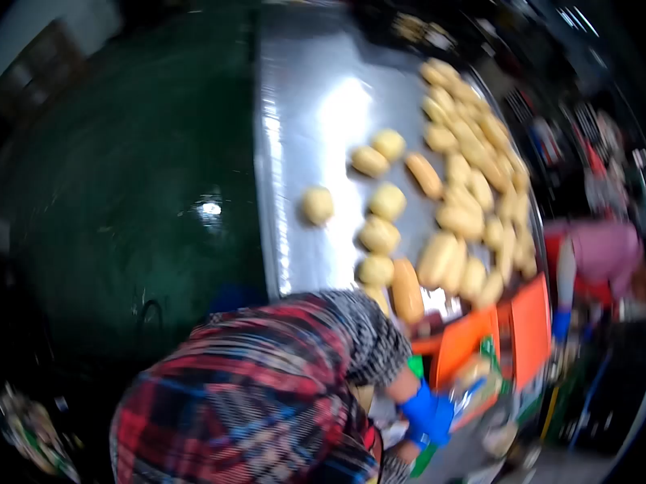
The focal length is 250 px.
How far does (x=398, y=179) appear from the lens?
0.665 metres

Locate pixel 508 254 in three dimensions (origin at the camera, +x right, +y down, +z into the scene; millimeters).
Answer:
(620, 42, 661)

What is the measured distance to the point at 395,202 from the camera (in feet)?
1.941

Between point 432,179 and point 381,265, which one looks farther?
point 432,179

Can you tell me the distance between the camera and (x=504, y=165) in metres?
0.732

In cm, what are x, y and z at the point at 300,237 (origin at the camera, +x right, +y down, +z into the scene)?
(-5.2, -1.1, 57.2)

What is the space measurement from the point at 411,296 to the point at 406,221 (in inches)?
8.00

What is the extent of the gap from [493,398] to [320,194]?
64.3 cm

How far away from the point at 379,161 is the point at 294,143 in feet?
0.771

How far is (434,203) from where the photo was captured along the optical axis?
0.658 m

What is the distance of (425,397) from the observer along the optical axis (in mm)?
315

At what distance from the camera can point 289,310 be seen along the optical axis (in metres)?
0.229

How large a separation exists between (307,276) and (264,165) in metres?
0.282

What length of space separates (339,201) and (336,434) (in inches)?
70.91

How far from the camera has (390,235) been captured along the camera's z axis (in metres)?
0.565

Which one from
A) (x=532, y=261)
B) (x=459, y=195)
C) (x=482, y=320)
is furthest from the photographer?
(x=532, y=261)

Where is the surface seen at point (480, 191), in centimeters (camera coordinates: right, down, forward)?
(49.8, -15.5, 65.7)

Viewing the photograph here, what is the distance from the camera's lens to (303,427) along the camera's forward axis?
0.369ft

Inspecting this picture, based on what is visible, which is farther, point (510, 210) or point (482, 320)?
point (510, 210)

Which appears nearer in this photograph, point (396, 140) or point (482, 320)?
point (482, 320)

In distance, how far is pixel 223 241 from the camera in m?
1.356

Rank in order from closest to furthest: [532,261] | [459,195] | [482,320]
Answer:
1. [482,320]
2. [459,195]
3. [532,261]

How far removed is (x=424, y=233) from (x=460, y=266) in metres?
0.136
